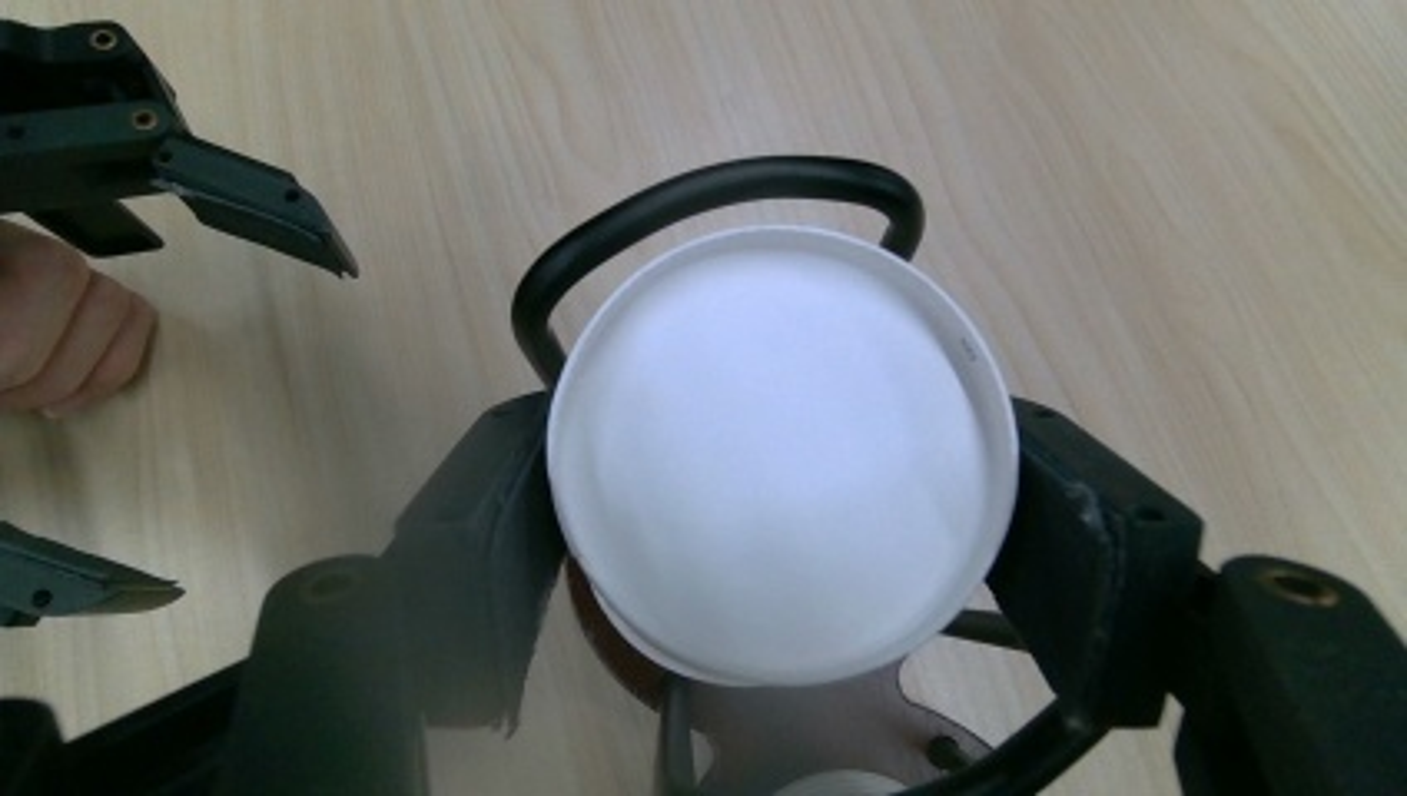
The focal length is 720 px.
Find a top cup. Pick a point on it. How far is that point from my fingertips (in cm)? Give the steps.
Where the fingertips would meet: at (759, 439), depth ≈ 11.2 cm
Top cup: at (781, 452), depth ≈ 8.0 cm
Forward = object depth - fingertip depth = 8.0 - 11.2 = -3.2 cm
Right of the fingertips ≈ 0.0 cm
Down from the fingertips ≈ 0.0 cm
Distance = √(forward² + right² + down²) = √((-3.2)² + 0.0² + 0.0²) = 3.2 cm
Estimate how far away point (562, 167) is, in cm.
25.0
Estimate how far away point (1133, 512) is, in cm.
7.0
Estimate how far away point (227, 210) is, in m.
0.153
